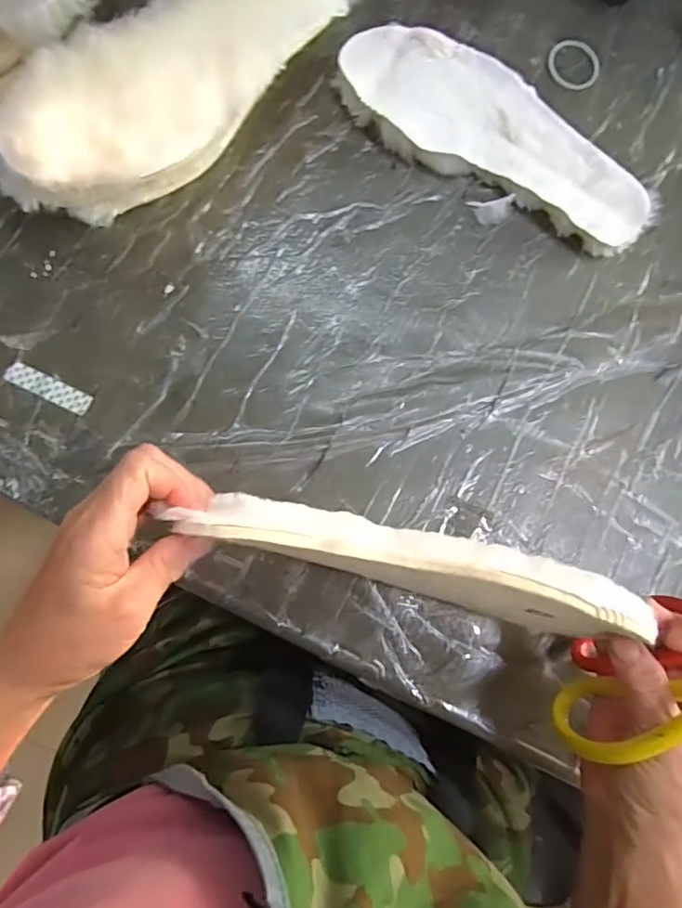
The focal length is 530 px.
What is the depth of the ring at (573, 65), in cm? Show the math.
Opposite edges: (546, 65), (600, 65)
Actual size ≈ 4.4 cm
Apparent size = 600 - 546 = 54 px
Distance = focal length · actual size / apparent size = 530 · 4.4 / 54 = 43.2 cm
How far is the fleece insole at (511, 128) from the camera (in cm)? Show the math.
Opposite edges: (337, 54), (654, 217)
Actual size ≈ 27.3 cm
Apparent size = √((654 - 337)² + (217 - 54)²) = 356 px
Distance = focal length · actual size / apparent size = 530 · 27.3 / 356 = 40.6 cm
